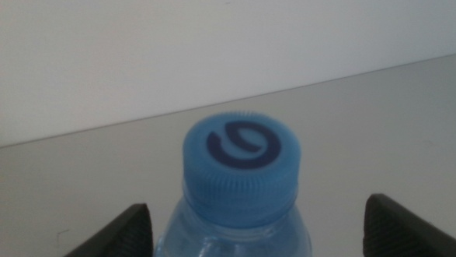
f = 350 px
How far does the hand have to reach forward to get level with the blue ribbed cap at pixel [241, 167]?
19.3 cm
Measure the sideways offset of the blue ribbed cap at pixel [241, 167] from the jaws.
1.0 cm left
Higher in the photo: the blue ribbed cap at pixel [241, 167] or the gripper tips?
the blue ribbed cap at pixel [241, 167]
